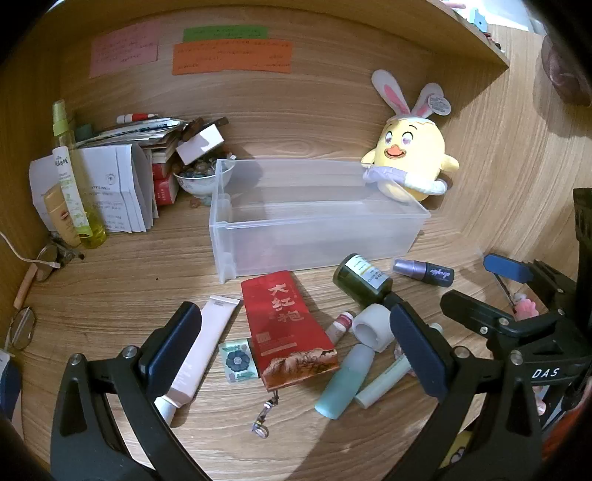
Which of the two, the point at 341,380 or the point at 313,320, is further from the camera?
the point at 313,320

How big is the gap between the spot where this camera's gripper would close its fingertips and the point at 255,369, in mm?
78

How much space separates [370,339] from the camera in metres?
0.180

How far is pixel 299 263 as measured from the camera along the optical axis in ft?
0.825

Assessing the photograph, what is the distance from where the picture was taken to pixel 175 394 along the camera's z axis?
0.432ft

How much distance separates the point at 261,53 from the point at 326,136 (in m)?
0.214

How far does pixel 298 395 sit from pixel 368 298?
0.363 feet

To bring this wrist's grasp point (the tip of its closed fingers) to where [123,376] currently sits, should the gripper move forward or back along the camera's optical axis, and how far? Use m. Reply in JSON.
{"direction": "back", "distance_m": 0.083}

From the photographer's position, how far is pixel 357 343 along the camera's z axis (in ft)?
0.635

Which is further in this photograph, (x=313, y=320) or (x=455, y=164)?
(x=455, y=164)

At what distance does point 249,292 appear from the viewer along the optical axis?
0.734 ft

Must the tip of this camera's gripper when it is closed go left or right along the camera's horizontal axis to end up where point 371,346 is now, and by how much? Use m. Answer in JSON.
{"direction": "right", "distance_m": 0.068}

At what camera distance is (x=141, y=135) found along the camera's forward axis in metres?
0.223

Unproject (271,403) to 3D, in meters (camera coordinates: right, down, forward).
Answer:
(-0.019, 0.128, 0.143)

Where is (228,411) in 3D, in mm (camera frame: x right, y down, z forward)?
(-52, 133, 134)

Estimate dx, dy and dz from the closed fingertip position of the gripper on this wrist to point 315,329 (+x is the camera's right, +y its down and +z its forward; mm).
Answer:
(16, 35, 36)

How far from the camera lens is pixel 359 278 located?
8.36 inches

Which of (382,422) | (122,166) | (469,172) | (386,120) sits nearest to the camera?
(382,422)

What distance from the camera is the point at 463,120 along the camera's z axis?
0.312 metres

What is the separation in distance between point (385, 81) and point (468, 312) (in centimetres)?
44.0

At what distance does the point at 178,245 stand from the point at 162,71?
0.304 metres

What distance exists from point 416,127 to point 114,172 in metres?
0.484

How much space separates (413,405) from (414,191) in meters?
0.338

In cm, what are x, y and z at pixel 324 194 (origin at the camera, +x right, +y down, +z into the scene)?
(5.0, -7.6, 38.3)

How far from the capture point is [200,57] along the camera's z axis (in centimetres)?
26.7

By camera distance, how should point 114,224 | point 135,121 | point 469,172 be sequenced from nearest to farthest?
point 114,224, point 135,121, point 469,172

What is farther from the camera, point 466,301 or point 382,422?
point 382,422
